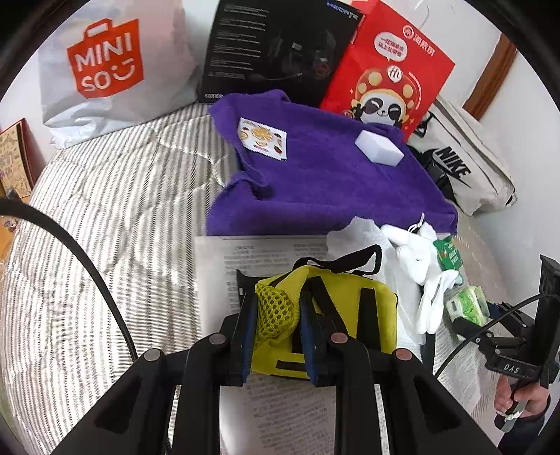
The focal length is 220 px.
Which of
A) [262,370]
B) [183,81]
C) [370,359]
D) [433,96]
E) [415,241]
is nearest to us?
[370,359]

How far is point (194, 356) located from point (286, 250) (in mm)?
120

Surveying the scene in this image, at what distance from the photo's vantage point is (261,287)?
0.385 feet

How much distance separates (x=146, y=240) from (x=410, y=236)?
0.796 ft

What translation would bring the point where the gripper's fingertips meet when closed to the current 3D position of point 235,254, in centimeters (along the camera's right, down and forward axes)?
(-3.0, -2.6, 2.8)

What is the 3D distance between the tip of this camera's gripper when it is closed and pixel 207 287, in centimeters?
4.9

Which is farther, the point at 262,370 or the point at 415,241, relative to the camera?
the point at 415,241

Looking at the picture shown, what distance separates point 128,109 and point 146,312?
0.25 meters

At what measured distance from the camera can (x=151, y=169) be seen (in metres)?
0.19

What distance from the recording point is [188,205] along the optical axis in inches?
6.93

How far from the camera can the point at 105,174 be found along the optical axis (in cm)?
16.7

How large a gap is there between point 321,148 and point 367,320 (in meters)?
0.24

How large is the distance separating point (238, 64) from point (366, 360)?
0.36 metres

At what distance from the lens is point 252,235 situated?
0.17m

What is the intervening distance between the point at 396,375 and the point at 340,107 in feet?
1.29

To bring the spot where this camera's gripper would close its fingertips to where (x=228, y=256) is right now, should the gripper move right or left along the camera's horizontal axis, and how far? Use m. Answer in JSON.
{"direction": "left", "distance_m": 0.036}

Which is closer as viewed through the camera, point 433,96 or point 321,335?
point 321,335

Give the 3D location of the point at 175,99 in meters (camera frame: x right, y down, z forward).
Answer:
(-0.147, -0.208, 0.235)

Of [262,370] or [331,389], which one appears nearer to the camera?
[262,370]

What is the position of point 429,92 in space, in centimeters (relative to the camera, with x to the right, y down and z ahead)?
(31.5, -30.8, 27.3)

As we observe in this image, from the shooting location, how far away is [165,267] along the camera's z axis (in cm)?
14.3

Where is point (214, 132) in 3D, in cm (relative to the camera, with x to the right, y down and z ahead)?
(-8.0, -14.3, 24.4)

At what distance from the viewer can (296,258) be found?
0.565 feet

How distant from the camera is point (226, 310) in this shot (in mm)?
136

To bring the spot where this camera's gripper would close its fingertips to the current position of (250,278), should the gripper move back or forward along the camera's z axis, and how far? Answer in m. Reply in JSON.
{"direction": "forward", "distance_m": 0.022}

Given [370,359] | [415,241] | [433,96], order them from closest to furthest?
[370,359] < [415,241] < [433,96]

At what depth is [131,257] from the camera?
0.14m
